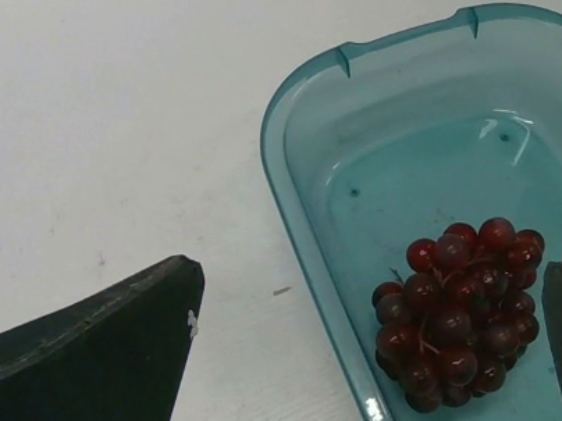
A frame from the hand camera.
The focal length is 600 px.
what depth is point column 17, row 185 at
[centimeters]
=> 46.9 centimeters or so.
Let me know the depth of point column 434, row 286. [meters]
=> Roughly 0.307 meters.
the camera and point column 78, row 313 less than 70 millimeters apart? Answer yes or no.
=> No
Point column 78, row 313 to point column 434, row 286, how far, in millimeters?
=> ~228 millimeters
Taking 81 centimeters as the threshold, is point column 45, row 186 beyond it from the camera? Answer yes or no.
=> No
